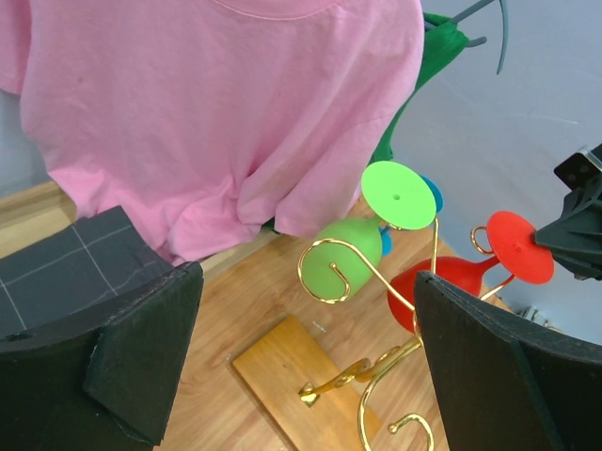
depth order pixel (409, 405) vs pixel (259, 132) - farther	Pixel (409, 405)
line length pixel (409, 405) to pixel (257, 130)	49.1 centimeters
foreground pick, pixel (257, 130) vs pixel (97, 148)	Pixel (257, 130)
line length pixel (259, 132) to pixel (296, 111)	6.6 centimeters
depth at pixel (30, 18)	34.7 centimeters
